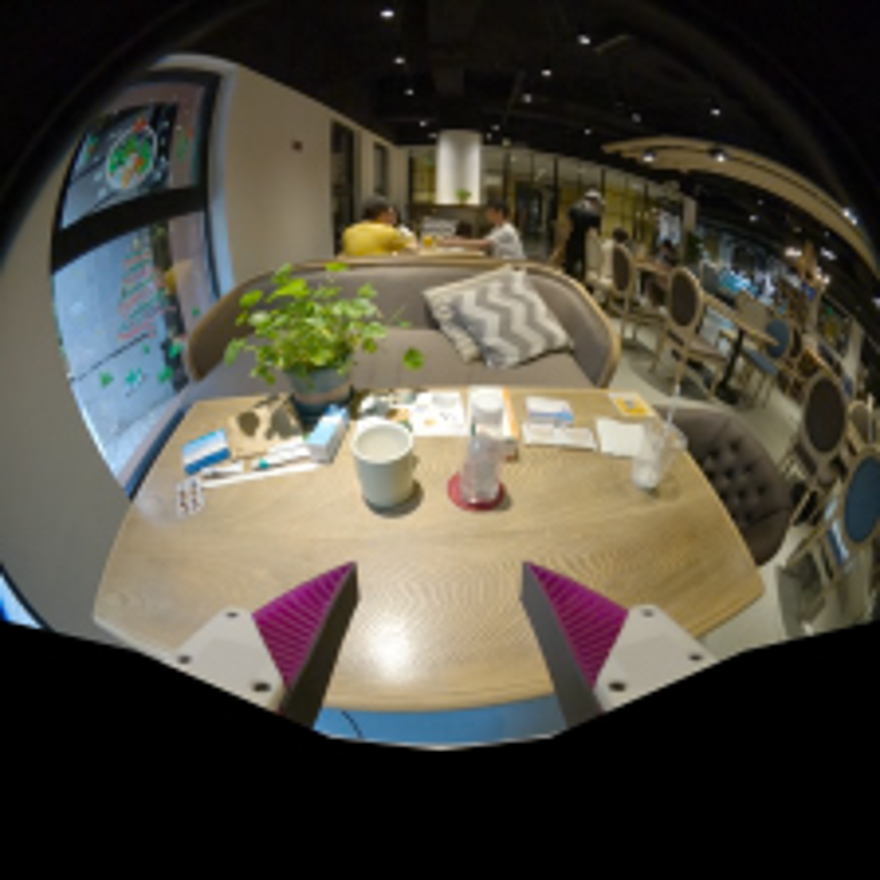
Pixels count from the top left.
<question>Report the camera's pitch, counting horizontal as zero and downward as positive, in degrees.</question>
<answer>40°.</answer>
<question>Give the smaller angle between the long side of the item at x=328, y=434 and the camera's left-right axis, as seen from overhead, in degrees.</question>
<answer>79°.</answer>
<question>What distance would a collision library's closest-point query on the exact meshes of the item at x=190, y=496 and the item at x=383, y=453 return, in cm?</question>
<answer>29.2 centimeters.</answer>
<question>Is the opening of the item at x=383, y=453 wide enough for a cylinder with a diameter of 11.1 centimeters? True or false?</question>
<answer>False.</answer>
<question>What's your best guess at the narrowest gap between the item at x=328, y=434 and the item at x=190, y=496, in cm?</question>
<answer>21.9 centimeters.</answer>
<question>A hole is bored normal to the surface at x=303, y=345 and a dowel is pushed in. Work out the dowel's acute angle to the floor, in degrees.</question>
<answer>46°.</answer>
